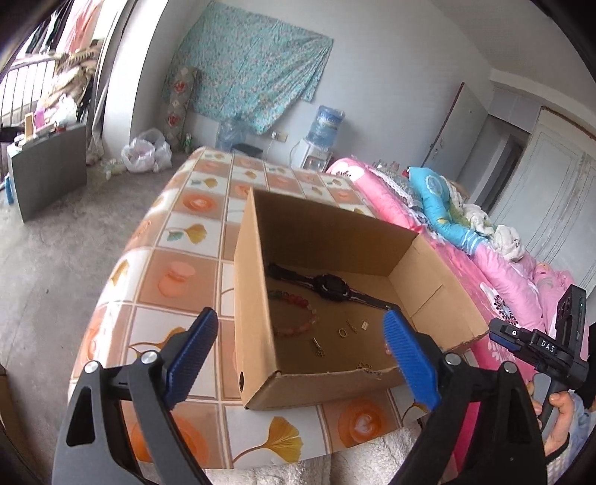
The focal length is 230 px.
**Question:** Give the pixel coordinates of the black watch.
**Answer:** (331, 287)

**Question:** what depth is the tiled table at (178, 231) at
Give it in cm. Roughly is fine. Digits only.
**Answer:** 32

